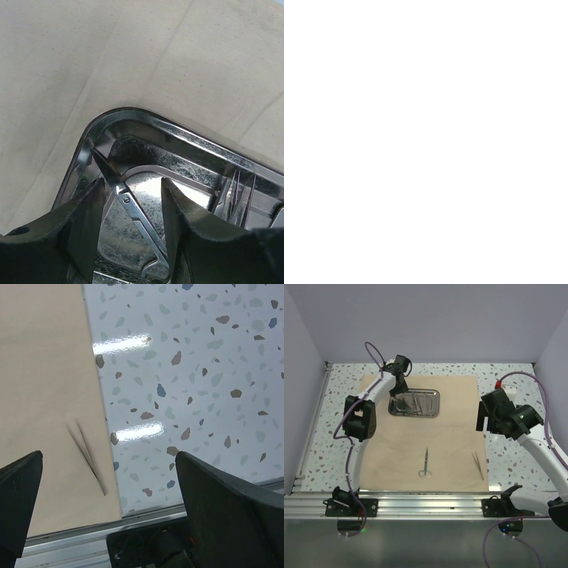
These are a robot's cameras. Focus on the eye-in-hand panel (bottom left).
The camera is separated from the tweezers at (x=87, y=456) by 365 mm.
Relative to the jaws, the side-to-side position of the tweezers at (x=87, y=456) is 36 mm left.
